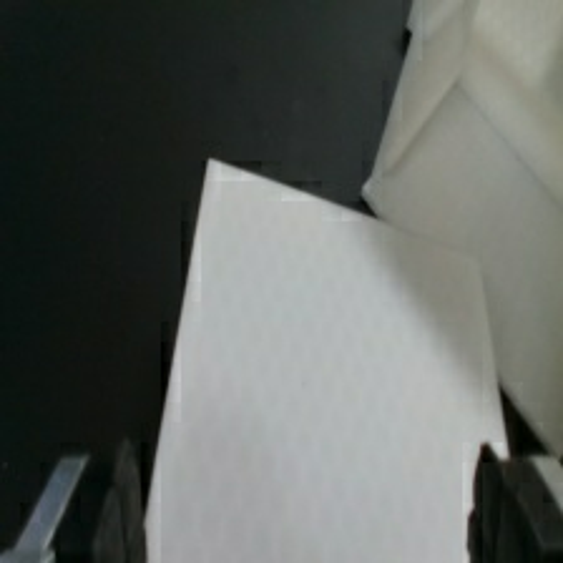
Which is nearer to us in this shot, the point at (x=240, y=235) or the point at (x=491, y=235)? the point at (x=240, y=235)
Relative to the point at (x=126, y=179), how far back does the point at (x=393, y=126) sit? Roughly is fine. roughly 4 cm
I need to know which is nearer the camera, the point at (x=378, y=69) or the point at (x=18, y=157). the point at (x=18, y=157)
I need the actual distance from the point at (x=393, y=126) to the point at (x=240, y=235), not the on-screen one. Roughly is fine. roughly 12 cm
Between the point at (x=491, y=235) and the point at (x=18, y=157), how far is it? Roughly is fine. roughly 23 cm
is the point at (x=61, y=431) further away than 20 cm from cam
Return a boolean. false
